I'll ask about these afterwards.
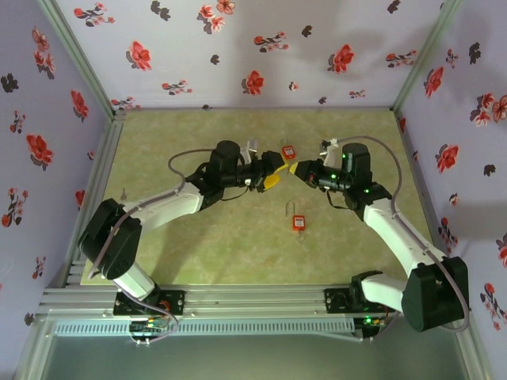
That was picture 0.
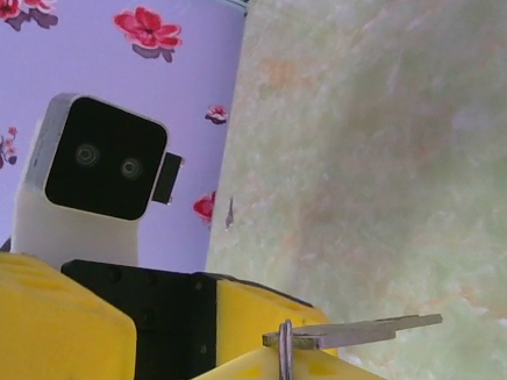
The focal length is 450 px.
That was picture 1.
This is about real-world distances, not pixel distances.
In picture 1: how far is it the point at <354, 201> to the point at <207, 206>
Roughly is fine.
463 mm.
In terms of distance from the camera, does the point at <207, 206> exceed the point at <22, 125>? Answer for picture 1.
Yes.
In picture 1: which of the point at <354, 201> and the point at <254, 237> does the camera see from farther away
The point at <254, 237>.
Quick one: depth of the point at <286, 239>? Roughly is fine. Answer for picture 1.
532 mm.
